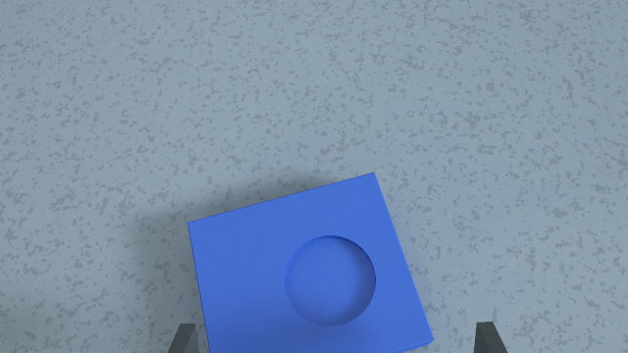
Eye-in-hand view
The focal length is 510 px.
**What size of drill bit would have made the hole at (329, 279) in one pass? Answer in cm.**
3.0

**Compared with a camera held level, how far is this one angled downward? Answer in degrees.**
65

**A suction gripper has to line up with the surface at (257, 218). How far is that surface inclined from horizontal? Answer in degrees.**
0

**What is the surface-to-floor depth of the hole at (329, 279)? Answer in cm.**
0.3

